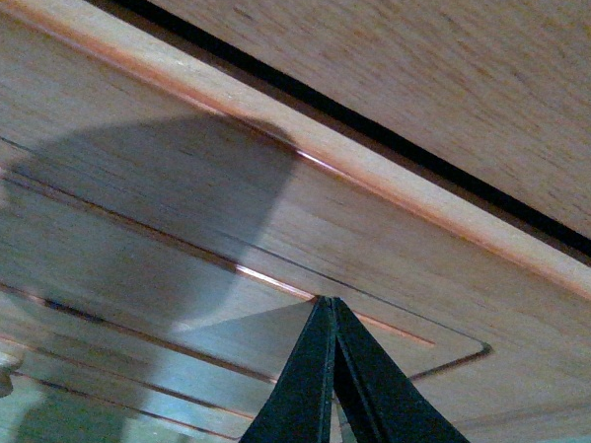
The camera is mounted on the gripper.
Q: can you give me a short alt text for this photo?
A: a close-up, tilted view of pale wooden furniture with a dark gripper tip at the bottom.
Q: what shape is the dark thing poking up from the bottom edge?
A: a pointed, triangular wedge
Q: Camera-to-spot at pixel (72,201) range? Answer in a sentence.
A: The spot at pixel (72,201) appears at a camera distance of 0.079 metres.
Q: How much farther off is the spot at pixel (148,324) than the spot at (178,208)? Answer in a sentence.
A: The front-to-back separation from the spot at (178,208) back to the spot at pixel (148,324) is 0.047 metres.
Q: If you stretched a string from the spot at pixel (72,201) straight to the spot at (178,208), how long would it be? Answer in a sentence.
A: The Euclidean distance from the spot at pixel (72,201) to the spot at (178,208) measures 0.023 metres.
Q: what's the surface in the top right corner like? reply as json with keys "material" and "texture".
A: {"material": "wood", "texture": "fine grain with small dark flecks"}
